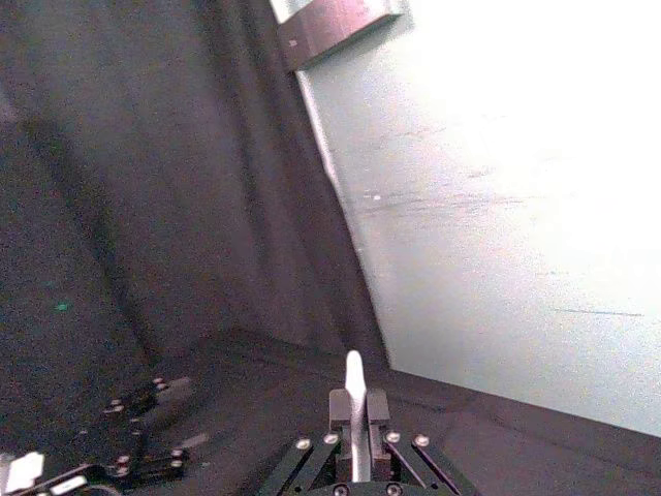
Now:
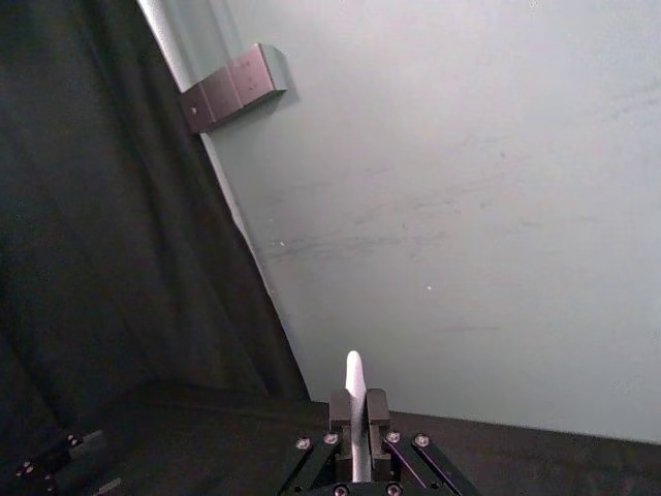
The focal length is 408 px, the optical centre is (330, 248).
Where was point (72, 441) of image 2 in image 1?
[159, 385]
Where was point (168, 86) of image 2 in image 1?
[267, 17]
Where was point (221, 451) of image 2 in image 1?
[307, 412]
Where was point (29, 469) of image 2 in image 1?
[117, 408]
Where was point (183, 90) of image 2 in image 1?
[282, 20]
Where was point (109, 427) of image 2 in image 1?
[193, 369]
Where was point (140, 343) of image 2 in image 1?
[225, 289]
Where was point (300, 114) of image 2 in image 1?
[413, 45]
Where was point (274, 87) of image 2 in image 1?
[387, 11]
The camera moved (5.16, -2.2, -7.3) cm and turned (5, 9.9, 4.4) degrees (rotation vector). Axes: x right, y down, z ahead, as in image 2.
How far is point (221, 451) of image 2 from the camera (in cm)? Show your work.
Same point in image 1: (307, 412)
Lens distortion: small
With the camera's turn undone = (307, 412) rotated by (-5, -9.9, -4.4) degrees = (248, 464)
Shift in x = 248 − 221 = 27 px
Pixels from centre = 248 − 330 = -82 px
Depth = (focal length × move right − pixels from centre × move ahead) / shift = (408 × 5.16 − (-82) × (-7.3)) / 27 = (2105.28 − 598.6) / 27 = 1506.68 / 27 = 55.8 cm
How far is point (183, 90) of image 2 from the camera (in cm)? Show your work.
Same point in image 1: (282, 20)
Lens distortion: small
With the camera's turn undone = (282, 20) rotated by (-5, -9.9, -4.4) degrees = (196, 64)
Shift in y = 64 − 90 = -26 px
Pixels from centre = 64 − 248 = -184 px
Depth = (focal length × move down − pixels from centre × move ahead) / shift = (408 × (-2.2) − (-184) × (-7.3)) / (-26) = (-897.6 − 1343.2) / (-26) = -2240.8 / (-26) = 86.2 cm
